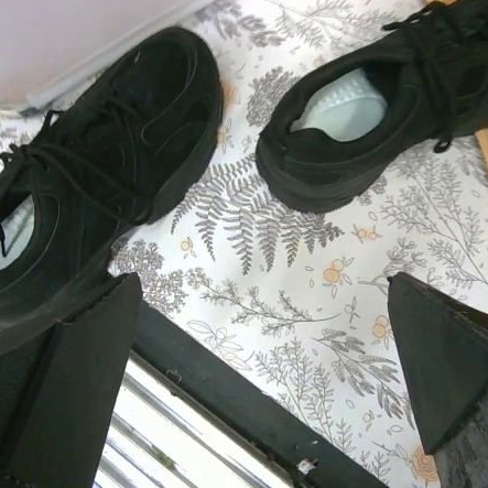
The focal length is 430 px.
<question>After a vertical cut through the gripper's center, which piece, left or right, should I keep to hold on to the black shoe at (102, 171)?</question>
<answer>left</answer>
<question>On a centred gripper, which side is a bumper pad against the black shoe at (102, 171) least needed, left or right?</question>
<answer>right</answer>
